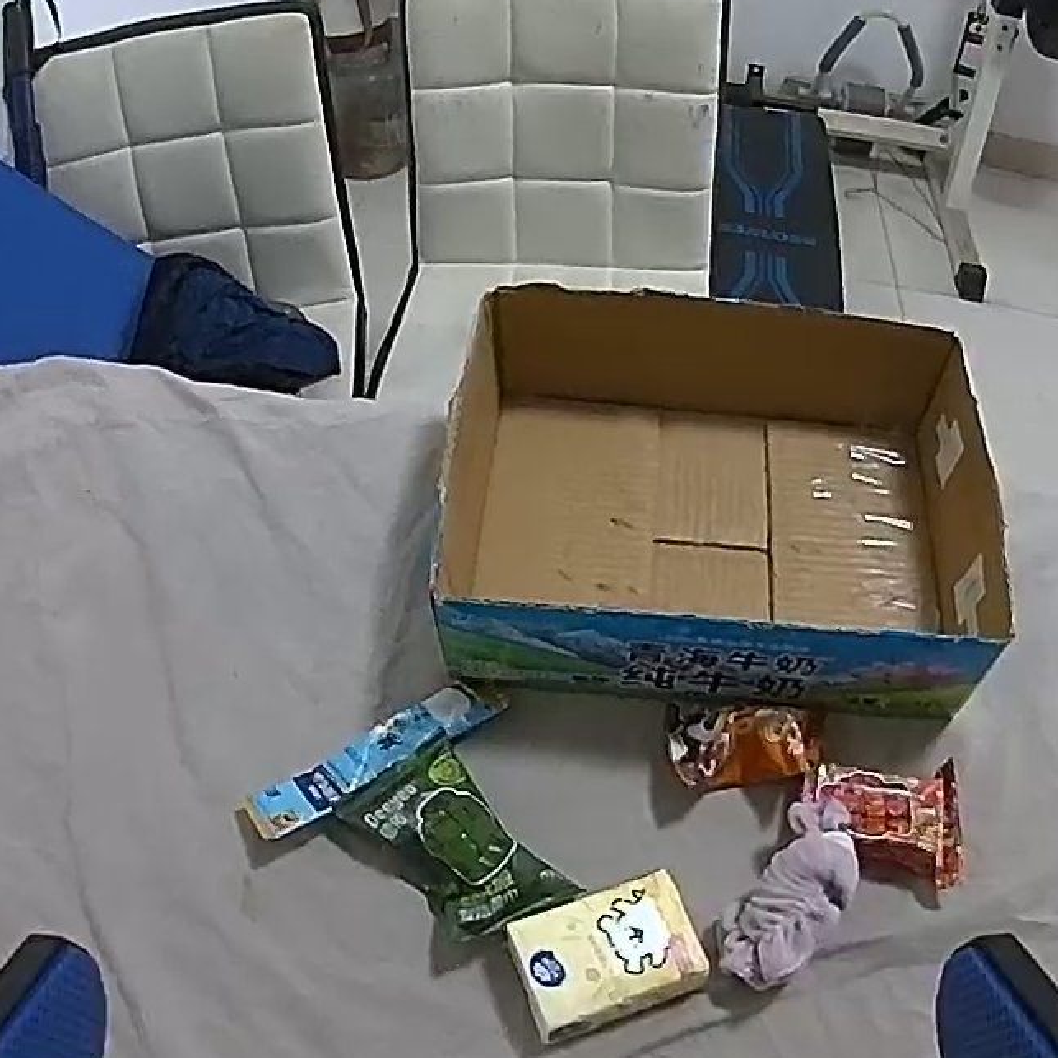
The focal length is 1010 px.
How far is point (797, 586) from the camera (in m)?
0.61
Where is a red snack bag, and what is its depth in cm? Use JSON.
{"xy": [900, 815], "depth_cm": 53.1}
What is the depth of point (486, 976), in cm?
50.1
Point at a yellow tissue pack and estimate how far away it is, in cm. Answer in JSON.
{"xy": [607, 955], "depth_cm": 49.1}
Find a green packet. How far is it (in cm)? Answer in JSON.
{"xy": [425, 807], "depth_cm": 54.2}
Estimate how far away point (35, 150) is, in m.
0.97
